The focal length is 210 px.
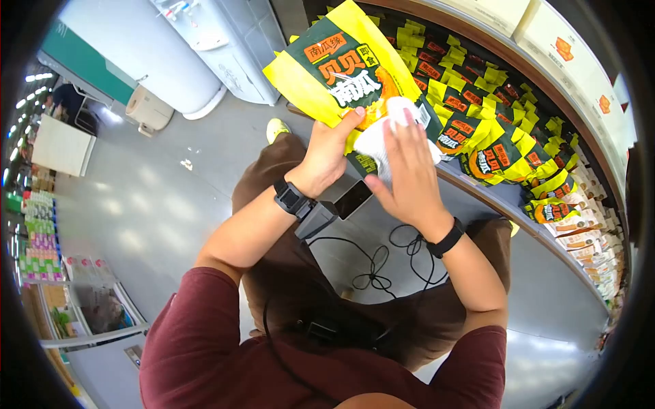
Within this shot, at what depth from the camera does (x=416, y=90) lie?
277 millimetres

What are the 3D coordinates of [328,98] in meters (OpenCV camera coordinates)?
(0.007, -0.135, 0.271)

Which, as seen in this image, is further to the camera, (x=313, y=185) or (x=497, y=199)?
(x=497, y=199)

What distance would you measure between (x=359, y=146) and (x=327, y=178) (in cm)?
6.6

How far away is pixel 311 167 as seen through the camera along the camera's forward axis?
28.8 cm

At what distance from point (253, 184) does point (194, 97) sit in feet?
3.247

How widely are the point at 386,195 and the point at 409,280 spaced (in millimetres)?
566

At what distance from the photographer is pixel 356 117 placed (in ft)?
0.878

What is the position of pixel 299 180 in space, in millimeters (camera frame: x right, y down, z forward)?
(-33, -21, 296)

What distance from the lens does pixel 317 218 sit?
29.5 centimetres

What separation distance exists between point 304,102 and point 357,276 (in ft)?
2.068

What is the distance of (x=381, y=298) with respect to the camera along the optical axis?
0.671 metres

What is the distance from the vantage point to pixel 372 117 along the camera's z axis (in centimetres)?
27.9

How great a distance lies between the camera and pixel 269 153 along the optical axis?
1.771ft

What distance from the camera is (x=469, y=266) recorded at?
0.816 ft

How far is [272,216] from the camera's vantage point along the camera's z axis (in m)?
0.294

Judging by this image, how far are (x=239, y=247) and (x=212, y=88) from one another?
3.423 ft

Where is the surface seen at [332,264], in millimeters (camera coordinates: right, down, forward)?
(35, 256, 747)

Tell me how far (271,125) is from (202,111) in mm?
497
